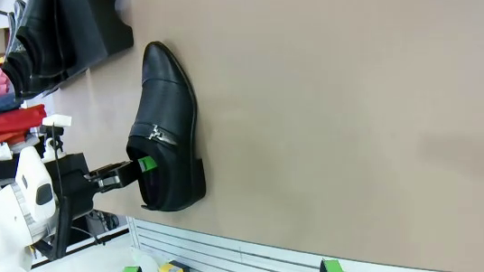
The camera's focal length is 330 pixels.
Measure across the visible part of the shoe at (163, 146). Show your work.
Actual size ≈ 27.2 cm
Endpoints: (151, 43), (171, 211)
Size in the image = √((171 − 151)² + (211 − 43)²) = 169 px
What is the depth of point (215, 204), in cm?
53.5
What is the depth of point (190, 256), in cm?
88.0
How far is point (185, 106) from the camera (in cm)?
48.8
